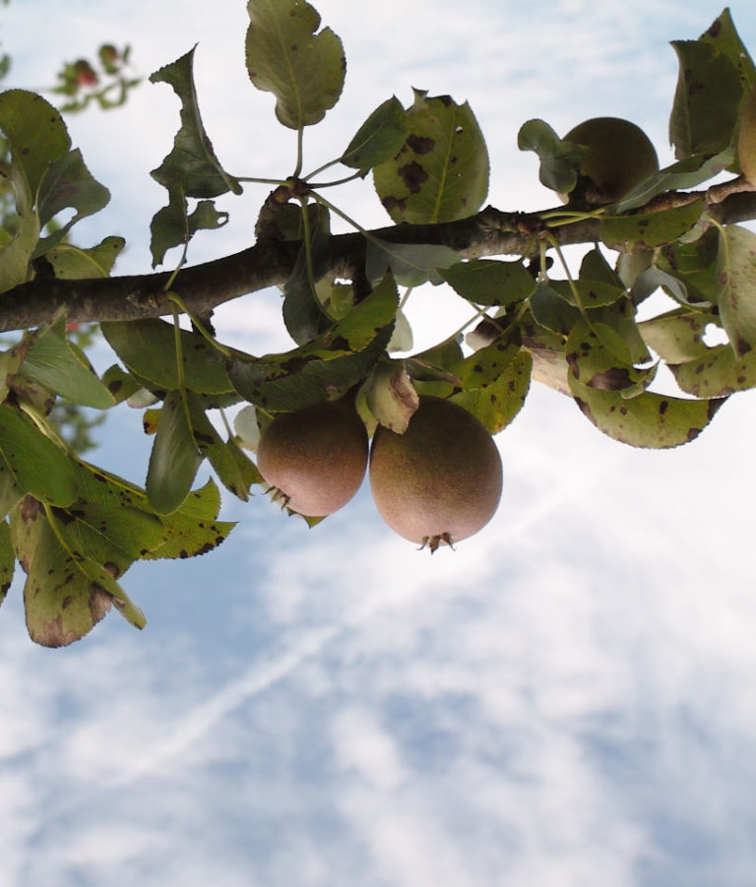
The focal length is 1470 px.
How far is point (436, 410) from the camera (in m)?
0.625
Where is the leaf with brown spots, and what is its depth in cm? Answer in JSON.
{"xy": [643, 416], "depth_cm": 64.1}
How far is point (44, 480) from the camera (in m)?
0.617
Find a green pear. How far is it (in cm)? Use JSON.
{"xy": [611, 158], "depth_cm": 69.1}
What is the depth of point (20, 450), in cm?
61.6
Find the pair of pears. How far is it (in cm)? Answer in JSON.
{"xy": [401, 467], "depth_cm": 61.4}
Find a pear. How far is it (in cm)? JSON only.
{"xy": [436, 475], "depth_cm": 61.1}
